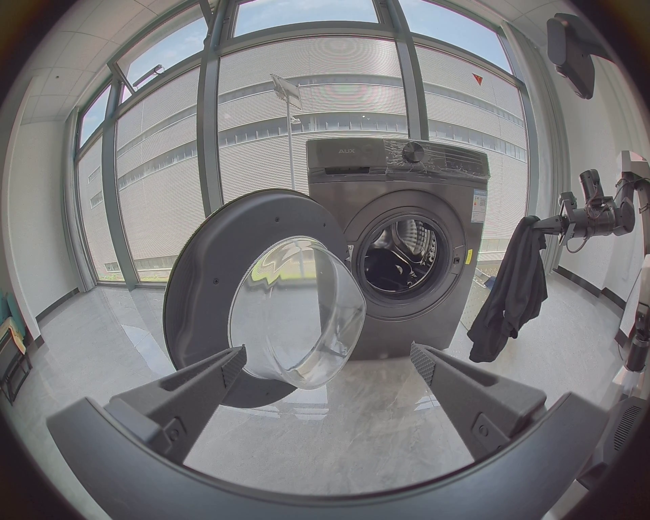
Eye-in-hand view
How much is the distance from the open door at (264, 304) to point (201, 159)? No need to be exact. approx. 128 centimeters
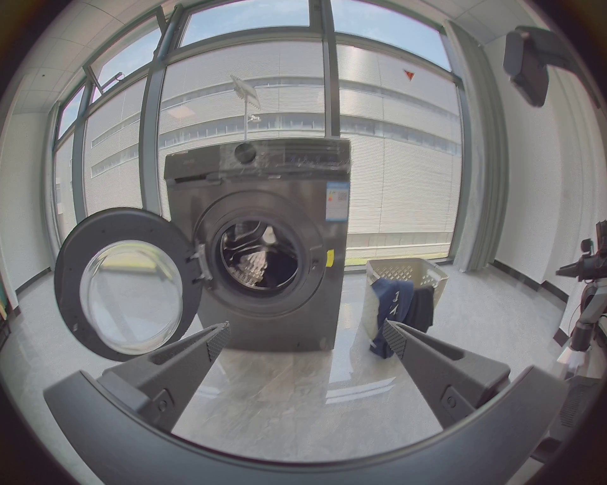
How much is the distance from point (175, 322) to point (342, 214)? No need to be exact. approx. 57 centimeters
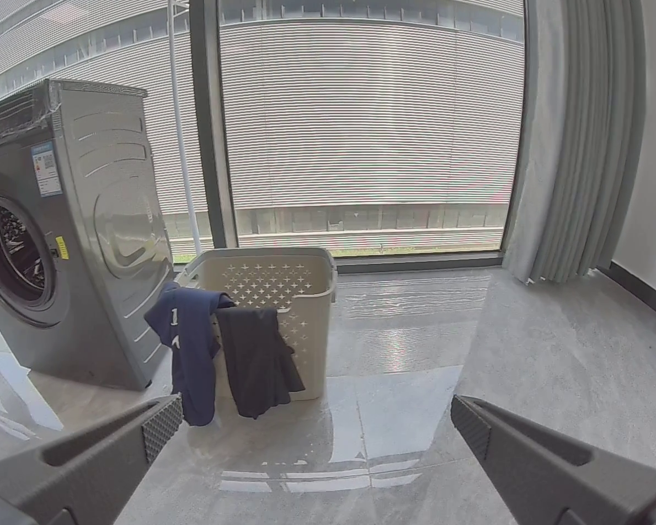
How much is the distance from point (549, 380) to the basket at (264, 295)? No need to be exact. approx. 94 centimeters
